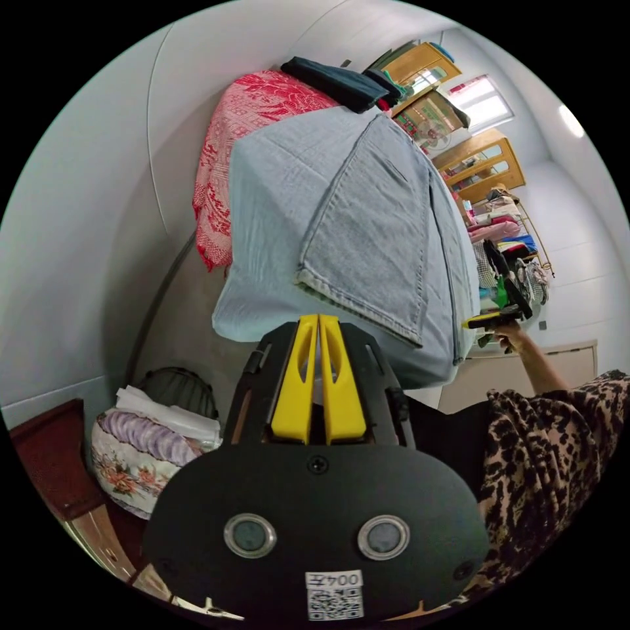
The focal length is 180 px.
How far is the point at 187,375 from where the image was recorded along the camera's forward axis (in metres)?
0.67

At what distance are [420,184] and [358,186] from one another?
413 mm

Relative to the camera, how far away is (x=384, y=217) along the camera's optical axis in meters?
0.30

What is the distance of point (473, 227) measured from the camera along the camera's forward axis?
5.923ft

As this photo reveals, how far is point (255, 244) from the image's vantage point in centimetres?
24.2

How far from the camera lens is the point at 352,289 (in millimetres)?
231

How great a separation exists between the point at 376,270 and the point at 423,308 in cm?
14.5

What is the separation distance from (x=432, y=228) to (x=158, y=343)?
117.0 centimetres

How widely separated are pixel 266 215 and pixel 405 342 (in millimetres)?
273

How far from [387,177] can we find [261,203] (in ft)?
1.14

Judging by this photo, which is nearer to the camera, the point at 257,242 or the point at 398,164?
the point at 257,242

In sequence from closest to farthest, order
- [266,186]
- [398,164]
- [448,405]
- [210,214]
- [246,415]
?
1. [246,415]
2. [266,186]
3. [210,214]
4. [398,164]
5. [448,405]

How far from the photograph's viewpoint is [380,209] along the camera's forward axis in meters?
0.30

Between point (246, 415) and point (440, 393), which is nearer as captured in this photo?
point (246, 415)

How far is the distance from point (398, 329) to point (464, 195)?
162.02 inches

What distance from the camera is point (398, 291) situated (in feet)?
0.94

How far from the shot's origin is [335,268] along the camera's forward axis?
0.22m

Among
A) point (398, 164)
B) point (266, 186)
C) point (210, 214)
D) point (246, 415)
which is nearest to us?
point (246, 415)

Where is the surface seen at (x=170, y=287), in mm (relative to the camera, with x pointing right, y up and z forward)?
(-715, 161, 723)

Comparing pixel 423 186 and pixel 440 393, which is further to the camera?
pixel 440 393

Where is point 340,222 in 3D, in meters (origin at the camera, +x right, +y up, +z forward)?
(0.032, 0.136, 0.236)

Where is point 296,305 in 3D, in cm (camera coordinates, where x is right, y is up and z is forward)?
(-2.9, 2.1, 25.0)

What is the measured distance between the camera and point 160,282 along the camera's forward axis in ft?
2.14
